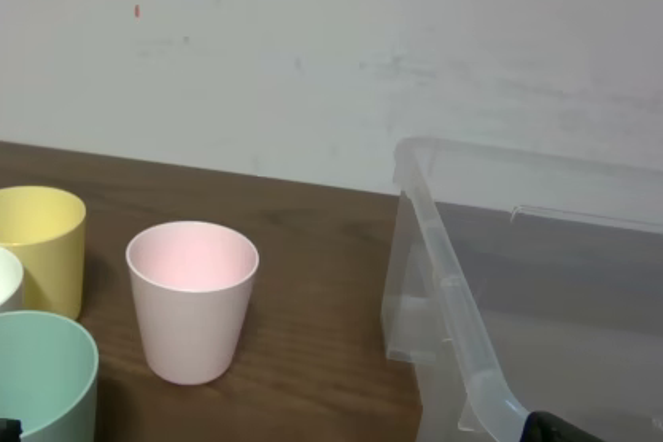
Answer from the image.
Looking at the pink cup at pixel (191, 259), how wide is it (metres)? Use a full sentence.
The pink cup at pixel (191, 259) is approximately 0.066 metres in width.

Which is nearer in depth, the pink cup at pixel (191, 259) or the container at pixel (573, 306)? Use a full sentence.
In the comparison between the pink cup at pixel (191, 259) and the container at pixel (573, 306), the closer to the camera is the pink cup.

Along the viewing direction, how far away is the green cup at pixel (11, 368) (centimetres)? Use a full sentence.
The estimated depth of the green cup at pixel (11, 368) from the camera is 25.5 centimetres.

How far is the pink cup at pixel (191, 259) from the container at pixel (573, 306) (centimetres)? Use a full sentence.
The direct distance between the pink cup at pixel (191, 259) and the container at pixel (573, 306) works out to 31.3 centimetres.

